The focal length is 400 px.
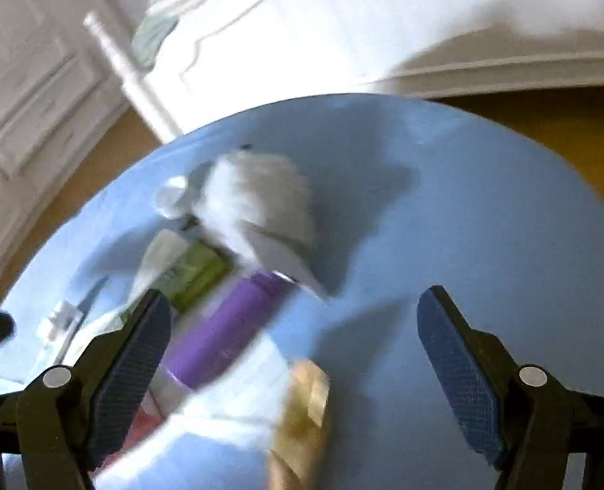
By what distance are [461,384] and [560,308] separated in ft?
0.345

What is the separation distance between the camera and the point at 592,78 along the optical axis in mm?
716

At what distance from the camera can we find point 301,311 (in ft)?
0.727

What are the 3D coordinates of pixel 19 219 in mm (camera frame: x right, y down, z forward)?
(-1530, -94, 1767)

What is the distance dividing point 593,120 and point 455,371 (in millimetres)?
1125

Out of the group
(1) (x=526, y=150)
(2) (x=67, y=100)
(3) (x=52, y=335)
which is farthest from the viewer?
(2) (x=67, y=100)

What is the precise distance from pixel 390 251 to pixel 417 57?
0.811 metres

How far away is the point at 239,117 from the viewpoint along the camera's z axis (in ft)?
1.232

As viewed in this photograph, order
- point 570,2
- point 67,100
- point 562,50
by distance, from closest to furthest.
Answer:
point 570,2 → point 562,50 → point 67,100

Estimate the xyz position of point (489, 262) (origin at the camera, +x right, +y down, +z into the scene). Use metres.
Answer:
(0.095, 0.011, 0.187)

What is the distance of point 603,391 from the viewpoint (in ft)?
0.405

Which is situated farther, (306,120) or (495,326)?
(306,120)

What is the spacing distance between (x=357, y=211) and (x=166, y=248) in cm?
15.8

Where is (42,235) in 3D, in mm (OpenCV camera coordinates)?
(-1337, -13, 1749)

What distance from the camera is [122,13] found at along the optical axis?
217.3cm

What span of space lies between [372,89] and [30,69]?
6.344 feet

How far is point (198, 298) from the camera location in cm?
25.8

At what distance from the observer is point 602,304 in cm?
14.4

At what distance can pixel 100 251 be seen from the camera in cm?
34.2

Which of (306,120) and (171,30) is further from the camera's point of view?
(171,30)

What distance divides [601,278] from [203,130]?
0.369 metres

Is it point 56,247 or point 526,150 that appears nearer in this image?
point 526,150

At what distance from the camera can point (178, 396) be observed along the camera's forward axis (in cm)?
22.0
